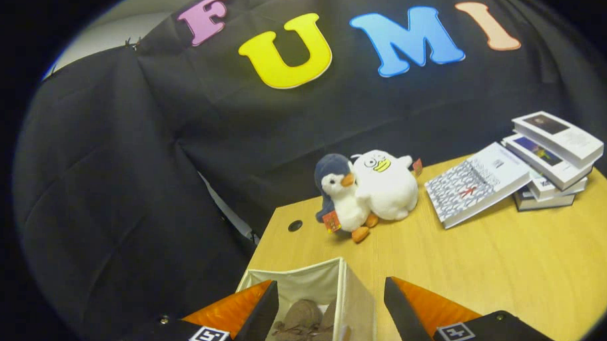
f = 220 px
Compute the depth of pixel (402,66) in camera coordinates. Report lengths in metres.

0.602 m

What is the distance between the camera and the white duck-like toy at (385,185)? Report lengths in metres.

0.471 m

Estimate depth: pixel (476,164). Report lengths in metres.

0.424 m

